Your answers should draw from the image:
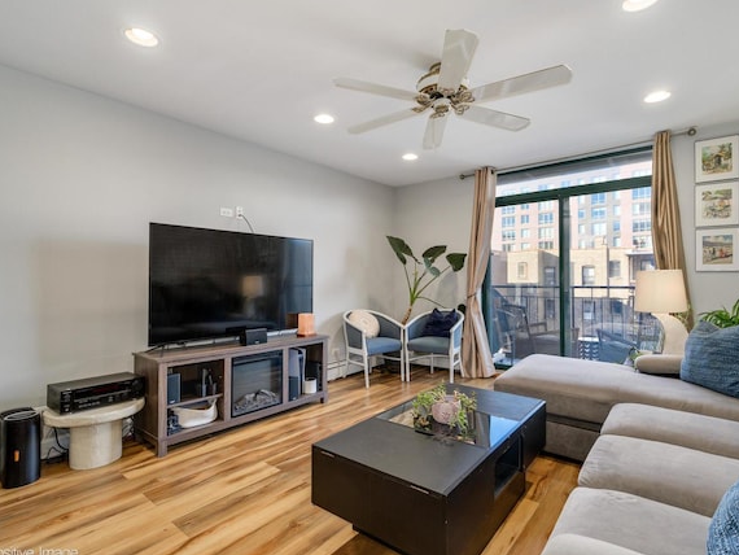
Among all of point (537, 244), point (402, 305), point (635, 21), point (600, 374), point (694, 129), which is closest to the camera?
point (635, 21)

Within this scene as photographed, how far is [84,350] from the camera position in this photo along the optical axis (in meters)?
2.81

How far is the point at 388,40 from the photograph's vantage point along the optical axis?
2157mm

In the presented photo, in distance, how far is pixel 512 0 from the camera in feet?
6.03

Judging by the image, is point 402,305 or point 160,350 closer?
point 160,350

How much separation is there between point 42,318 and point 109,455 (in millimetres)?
1043

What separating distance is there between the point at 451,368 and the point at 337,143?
282 centimetres

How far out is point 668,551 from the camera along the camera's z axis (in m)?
1.08

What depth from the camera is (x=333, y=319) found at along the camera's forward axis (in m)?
4.81

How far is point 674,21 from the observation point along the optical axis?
1.98 m

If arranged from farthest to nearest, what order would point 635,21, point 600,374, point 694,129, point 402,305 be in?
point 402,305
point 694,129
point 600,374
point 635,21

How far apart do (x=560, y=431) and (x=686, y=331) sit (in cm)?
161

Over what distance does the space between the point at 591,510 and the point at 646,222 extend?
3714mm

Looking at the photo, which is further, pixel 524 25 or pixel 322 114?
pixel 322 114

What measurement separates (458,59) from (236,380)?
2.86 meters

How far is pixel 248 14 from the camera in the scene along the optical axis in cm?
197

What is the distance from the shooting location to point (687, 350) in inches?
101

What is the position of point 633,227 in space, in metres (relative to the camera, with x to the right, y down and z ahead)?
(2.84, -0.54, 4.06)

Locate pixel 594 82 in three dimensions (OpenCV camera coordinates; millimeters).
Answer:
(1591, -1381, 2642)

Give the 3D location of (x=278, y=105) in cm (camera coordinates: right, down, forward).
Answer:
(-73, -138, 301)

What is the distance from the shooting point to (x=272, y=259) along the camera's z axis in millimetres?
3633

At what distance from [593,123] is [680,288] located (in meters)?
1.59

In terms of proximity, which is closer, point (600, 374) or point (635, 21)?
point (635, 21)
